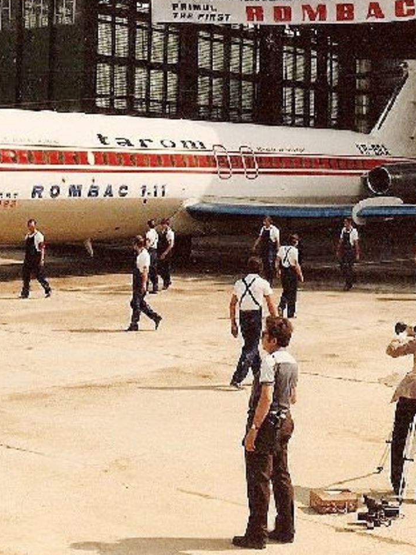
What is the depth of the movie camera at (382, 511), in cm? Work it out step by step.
Endpoints: (357, 514), (401, 514)
Real size ≈ 33.8 cm
Size in the image = 401 - 357 = 44 px
Focal length ≈ 1040 px
Depth = focal length × real size / size in the image = 1040 × 33.8 / 44 = 798.9 cm
